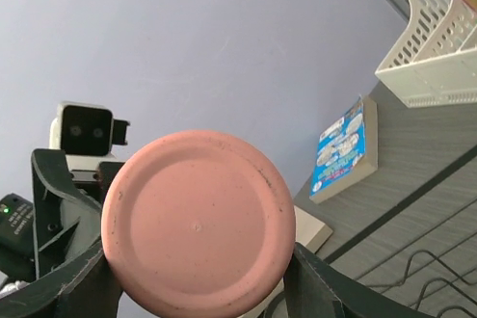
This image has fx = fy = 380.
Query: What's the minimum gripper opening that fits around the red plate at x=198, y=212? [cm] Answer in JSON.
Result: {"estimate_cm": 6}
